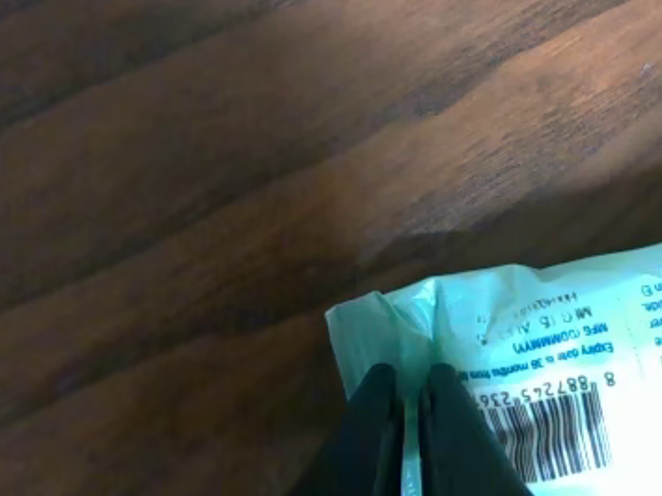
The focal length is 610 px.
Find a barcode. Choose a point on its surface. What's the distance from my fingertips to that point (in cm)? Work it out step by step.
Where the fingertips would meet: at (399, 398), depth ≈ 9.5 cm
Barcode: at (552, 435), depth ≈ 8.2 cm
Forward = object depth - fingertip depth = 8.2 - 9.5 = -1.3 cm
Right of the fingertips ≈ 2.1 cm
Down from the fingertips ≈ 0.0 cm
Straight-line distance = √(forward² + right² + down²) = √((-1.3)² + 2.1² + 0.0²) = 2.5 cm
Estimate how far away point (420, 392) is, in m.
0.086
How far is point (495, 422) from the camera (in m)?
0.082
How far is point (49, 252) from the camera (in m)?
0.087
